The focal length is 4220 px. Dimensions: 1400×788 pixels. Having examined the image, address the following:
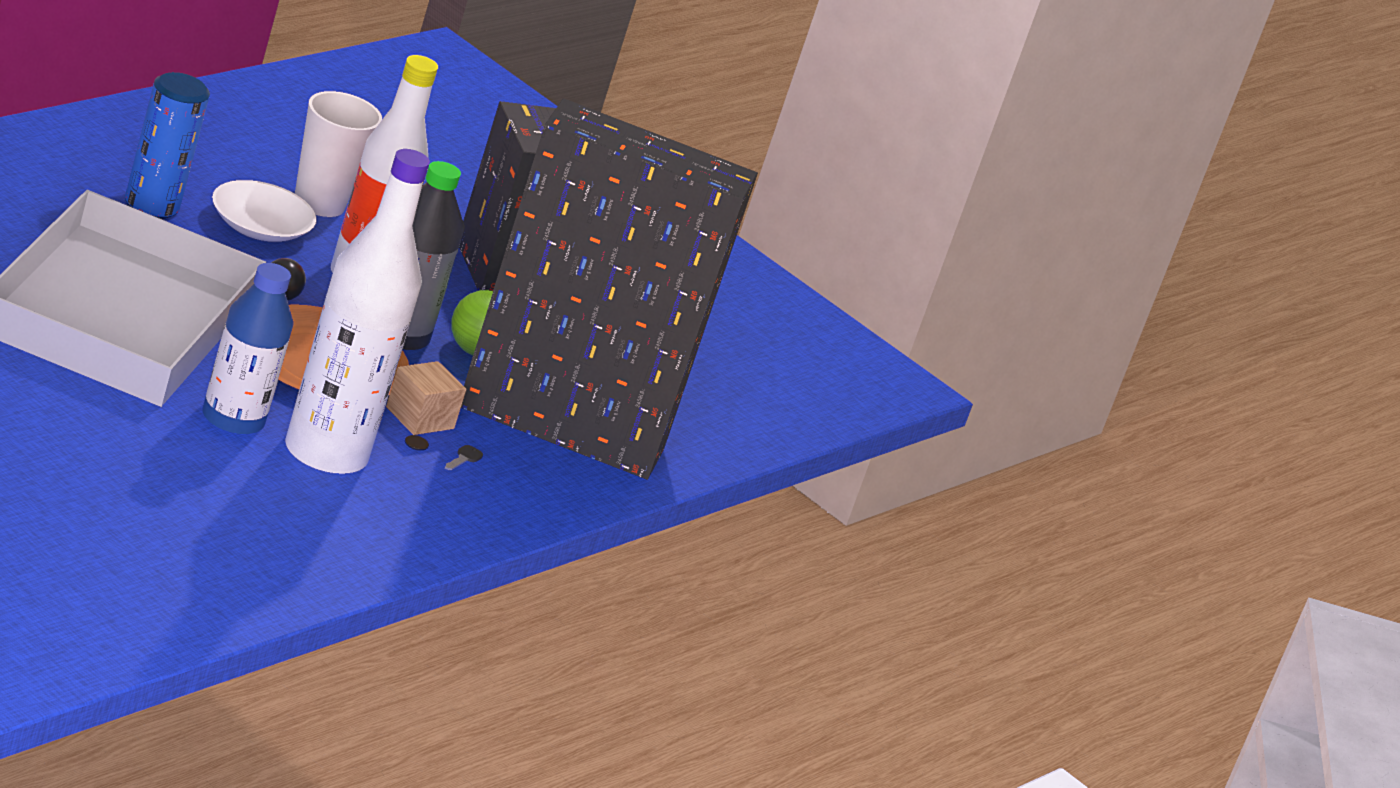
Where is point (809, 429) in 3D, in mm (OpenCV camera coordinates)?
(104, 34, 4008)

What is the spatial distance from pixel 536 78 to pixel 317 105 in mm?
1824

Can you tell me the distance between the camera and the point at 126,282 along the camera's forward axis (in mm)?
3866

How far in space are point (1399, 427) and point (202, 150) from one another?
278.0 centimetres

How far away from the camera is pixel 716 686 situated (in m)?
5.270

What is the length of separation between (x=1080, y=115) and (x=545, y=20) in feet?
2.567

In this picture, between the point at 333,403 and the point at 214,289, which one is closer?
the point at 333,403

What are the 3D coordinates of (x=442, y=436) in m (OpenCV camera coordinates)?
(-0.232, 0.038, 3.804)

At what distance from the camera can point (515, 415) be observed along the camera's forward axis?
12.615 feet

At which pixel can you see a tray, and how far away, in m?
(122,296), 3.843 m

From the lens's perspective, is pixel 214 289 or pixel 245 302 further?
pixel 214 289

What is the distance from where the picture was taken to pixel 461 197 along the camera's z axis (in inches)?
165.36

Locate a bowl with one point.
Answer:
(263, 210)

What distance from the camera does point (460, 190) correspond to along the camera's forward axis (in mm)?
4212

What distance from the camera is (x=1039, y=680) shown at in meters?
5.503

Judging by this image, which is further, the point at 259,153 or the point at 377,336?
the point at 259,153

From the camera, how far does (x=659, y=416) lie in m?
3.811

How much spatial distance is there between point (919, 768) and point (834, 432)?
4.298 ft

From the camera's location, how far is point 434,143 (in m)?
4.281
